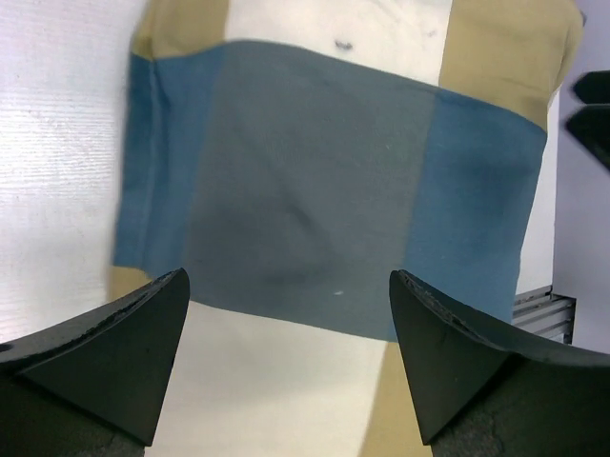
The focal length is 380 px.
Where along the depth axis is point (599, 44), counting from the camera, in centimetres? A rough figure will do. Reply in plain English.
The estimated depth of point (599, 44) from the camera is 64 centimetres.
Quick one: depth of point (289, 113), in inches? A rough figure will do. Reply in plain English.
In camera coordinates, point (289, 113) has a depth of 13 inches.
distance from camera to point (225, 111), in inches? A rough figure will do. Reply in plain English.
Point (225, 111) lies at roughly 12 inches from the camera.
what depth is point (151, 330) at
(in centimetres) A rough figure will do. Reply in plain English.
Point (151, 330) is at a depth of 11 centimetres.
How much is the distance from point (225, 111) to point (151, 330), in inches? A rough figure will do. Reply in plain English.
The real-world distance between point (225, 111) and point (151, 330) is approximately 9 inches.
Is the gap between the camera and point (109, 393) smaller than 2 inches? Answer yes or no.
No
